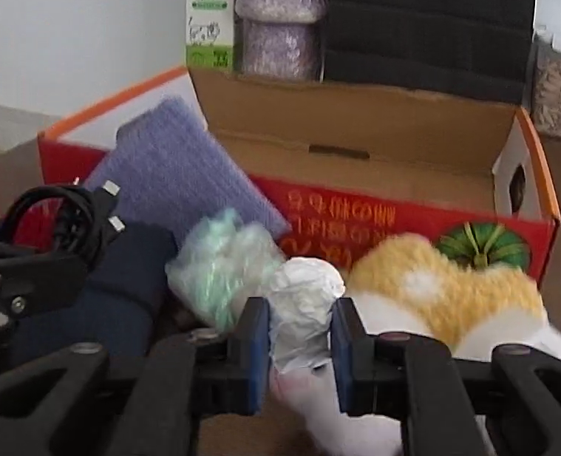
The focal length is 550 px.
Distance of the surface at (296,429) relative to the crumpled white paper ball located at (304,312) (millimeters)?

114

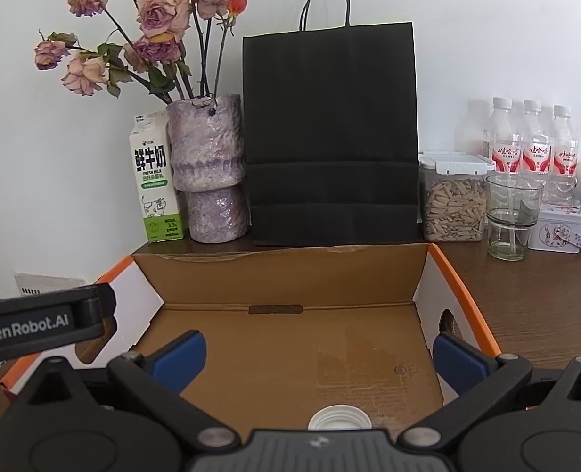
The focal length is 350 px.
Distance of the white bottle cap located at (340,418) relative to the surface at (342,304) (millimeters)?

157

